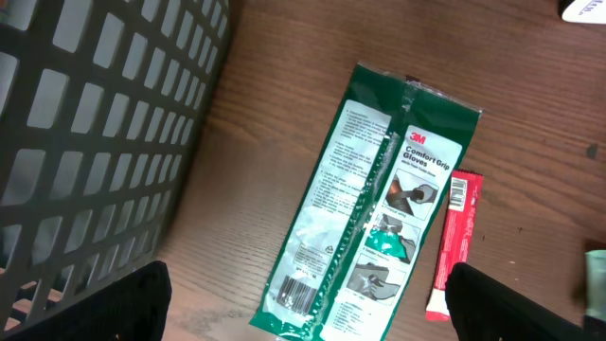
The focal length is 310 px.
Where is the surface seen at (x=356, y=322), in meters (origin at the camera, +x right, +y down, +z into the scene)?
(0.053, 0.157, 0.317)

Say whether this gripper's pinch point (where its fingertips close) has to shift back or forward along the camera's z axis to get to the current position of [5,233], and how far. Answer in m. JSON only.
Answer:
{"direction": "forward", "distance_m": 0.042}

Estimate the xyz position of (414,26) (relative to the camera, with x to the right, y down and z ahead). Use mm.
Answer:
(116, -154, 326)

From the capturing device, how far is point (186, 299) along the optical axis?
34.9 cm

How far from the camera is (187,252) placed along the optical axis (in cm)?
34.8

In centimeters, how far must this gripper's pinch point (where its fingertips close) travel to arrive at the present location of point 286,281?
24.5

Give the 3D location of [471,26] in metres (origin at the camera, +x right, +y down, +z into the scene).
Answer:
(0.174, -0.151, 0.320)

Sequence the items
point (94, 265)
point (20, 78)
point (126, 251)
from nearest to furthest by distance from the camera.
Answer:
point (20, 78) → point (94, 265) → point (126, 251)

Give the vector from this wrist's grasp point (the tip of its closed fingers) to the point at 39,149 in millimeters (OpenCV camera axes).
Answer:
(-119, -43, 41)

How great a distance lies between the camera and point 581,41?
0.311 m

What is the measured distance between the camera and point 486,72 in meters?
0.319

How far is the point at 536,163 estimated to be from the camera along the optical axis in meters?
0.315

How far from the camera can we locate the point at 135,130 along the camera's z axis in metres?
0.203

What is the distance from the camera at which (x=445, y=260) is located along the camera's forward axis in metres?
0.313

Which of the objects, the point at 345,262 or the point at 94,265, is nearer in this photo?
the point at 94,265

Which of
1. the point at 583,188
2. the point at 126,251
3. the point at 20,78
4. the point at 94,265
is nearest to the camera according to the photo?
the point at 20,78

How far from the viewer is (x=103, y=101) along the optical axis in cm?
16.5

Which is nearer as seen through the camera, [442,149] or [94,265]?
[94,265]

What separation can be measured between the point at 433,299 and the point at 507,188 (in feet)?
0.454

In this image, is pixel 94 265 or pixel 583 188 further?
pixel 583 188

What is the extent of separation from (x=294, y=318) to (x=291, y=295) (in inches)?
1.00

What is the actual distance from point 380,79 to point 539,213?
0.216 meters

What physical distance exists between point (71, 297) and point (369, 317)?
0.846ft

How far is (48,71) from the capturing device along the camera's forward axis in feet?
0.423

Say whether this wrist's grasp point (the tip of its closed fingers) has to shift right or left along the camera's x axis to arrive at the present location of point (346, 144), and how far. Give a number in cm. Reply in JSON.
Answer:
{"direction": "right", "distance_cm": 4.4}

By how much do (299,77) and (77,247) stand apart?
25.1cm

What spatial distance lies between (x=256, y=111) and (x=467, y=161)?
0.761 ft
